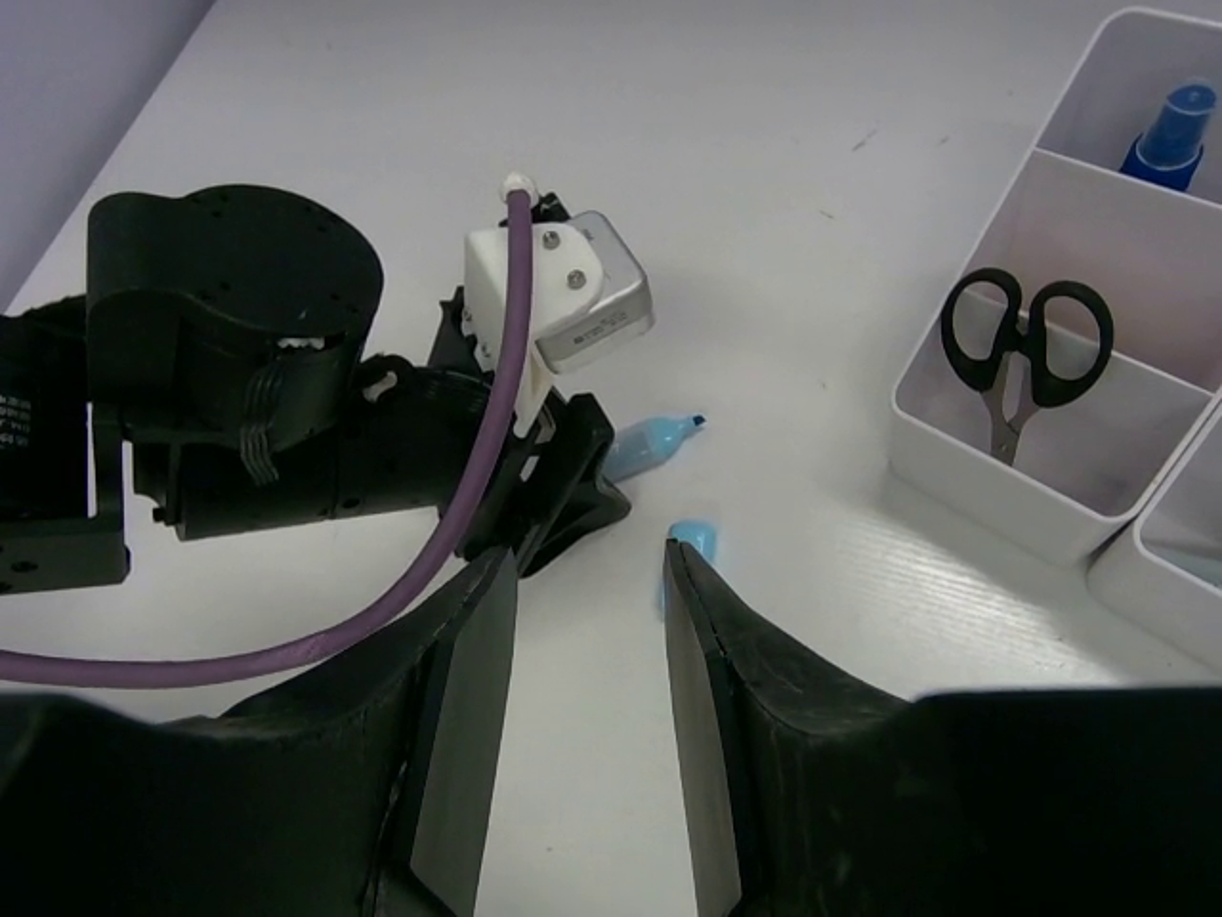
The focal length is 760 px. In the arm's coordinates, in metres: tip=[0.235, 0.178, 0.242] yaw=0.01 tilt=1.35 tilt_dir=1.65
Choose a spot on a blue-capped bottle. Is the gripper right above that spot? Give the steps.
Blue-capped bottle: pixel (1169, 138)
Where the gripper would land: (756, 717)
Gap right in the image ≈ 0.175 m
Gap up in the image ≈ 0.161 m
Image right, in the arm's axes = (cos(yaw), sin(yaw)) = (cos(0.01), sin(0.01)) = (1.000, 0.010)
Image up, in the arm's axes = (-sin(yaw), cos(yaw)) = (-0.010, 1.000)
Move = gap right * image right + gap up * image up = 0.175 * (1.000, 0.010) + 0.161 * (-0.010, 1.000) = (0.173, 0.163) m
Target = tip + move = (0.235, 0.178) + (0.173, 0.163) = (0.408, 0.341) m
Length of the move = sqrt(0.173^2 + 0.163^2) = 0.238 m
Lined up (within 0.02 m)? 0.238 >= 0.02, so no
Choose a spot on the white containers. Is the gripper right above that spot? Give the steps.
White containers: pixel (993, 497)
Where the gripper would land: (756, 717)
Gap right in the image ≈ 0.110 m
Gap up in the image ≈ 0.074 m
Image right, in the arm's axes = (cos(yaw), sin(yaw)) = (cos(0.01), sin(0.01)) = (1.000, 0.010)
Image up, in the arm's axes = (-sin(yaw), cos(yaw)) = (-0.010, 1.000)
Move = gap right * image right + gap up * image up = 0.110 * (1.000, 0.010) + 0.074 * (-0.010, 1.000) = (0.109, 0.075) m
Target = tip + move = (0.235, 0.178) + (0.109, 0.075) = (0.344, 0.253) m
Length of the move = sqrt(0.109^2 + 0.075^2) = 0.132 m
Lined up (within 0.02 m)? 0.132 >= 0.02, so no
